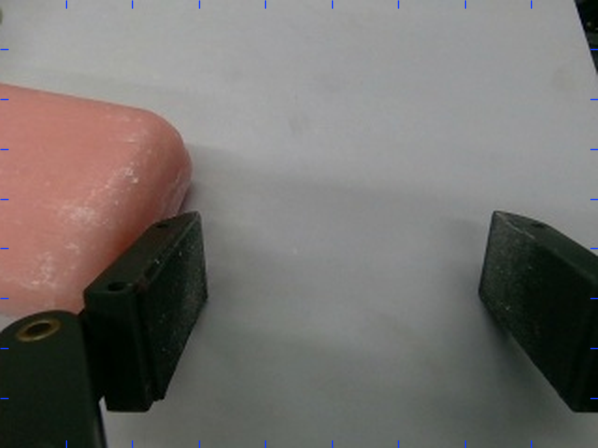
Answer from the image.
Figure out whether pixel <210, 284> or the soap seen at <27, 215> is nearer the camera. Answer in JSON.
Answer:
{"result": "soap seen at <27, 215>"}
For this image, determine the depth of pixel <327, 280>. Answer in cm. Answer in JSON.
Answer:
{"result_cm": 10.6}
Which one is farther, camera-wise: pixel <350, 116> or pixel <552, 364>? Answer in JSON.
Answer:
{"result": "pixel <350, 116>"}
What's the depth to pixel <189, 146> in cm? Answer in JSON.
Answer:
{"result_cm": 12.7}
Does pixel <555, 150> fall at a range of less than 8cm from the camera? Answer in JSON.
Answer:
{"result": false}
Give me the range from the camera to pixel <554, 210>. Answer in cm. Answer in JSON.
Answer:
{"result_cm": 11.4}
